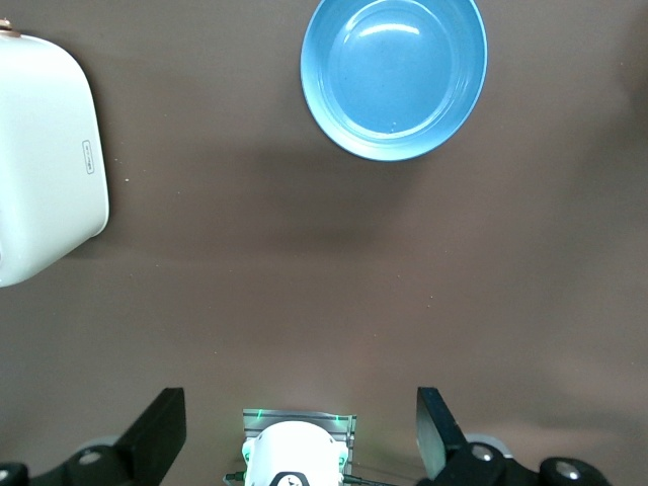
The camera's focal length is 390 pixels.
**Question:** If this photo were printed on thin paper and viewed from the back against a light, which side would the white toaster be on, right or left?
1: left
2: right
**Answer:** 2

**Question:** To grab the white toaster, should the operator jog the gripper to the right or left, as seen in the camera image?
1: left
2: right
**Answer:** 1

